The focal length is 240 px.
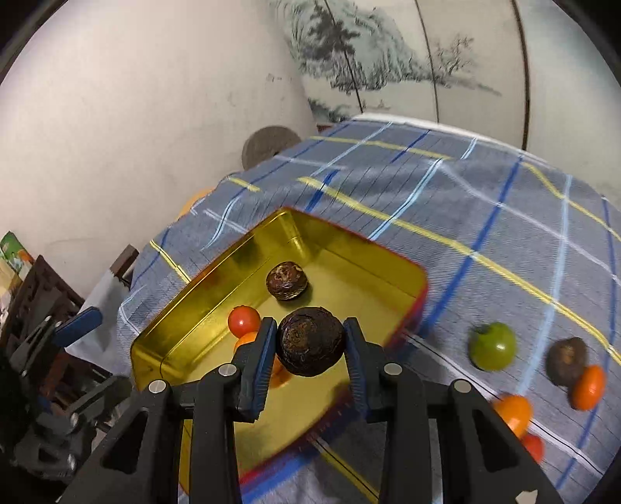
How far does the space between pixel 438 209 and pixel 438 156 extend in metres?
0.150

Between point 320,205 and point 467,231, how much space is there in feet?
0.614

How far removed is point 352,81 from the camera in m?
1.038

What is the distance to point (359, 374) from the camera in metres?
0.082

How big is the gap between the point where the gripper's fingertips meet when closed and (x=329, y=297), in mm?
94

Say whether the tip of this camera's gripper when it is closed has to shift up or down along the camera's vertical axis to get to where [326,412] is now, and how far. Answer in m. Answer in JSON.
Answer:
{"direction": "down", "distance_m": 0.045}

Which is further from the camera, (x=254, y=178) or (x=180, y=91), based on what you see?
(x=180, y=91)

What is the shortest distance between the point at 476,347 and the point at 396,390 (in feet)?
0.363

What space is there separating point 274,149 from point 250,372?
1649mm

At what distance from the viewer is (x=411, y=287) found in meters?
0.182

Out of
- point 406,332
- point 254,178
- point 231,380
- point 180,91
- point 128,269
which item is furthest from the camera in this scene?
point 180,91

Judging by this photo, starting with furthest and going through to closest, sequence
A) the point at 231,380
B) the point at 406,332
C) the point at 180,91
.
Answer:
the point at 180,91
the point at 406,332
the point at 231,380

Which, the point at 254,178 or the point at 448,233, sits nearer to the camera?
the point at 448,233

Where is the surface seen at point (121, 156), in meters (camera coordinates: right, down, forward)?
(-1.179, -0.670, 1.037)

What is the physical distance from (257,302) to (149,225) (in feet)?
5.195

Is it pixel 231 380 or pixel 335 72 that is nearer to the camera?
pixel 231 380

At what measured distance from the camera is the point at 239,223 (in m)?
0.341

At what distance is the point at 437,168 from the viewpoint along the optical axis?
0.255 m

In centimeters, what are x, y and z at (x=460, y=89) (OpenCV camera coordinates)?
(57.7, -66.3, 58.8)

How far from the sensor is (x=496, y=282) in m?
0.171

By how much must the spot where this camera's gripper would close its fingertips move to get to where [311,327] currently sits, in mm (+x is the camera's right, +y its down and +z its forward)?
(0, -6, -21)

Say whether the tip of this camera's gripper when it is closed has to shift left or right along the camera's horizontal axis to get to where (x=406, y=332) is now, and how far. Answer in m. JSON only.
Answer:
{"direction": "right", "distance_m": 0.066}

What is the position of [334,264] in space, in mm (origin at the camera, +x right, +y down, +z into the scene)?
(26, 2, 243)

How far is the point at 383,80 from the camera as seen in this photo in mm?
899

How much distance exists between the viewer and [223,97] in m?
1.209

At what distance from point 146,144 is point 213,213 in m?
1.338

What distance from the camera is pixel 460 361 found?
0.472 feet
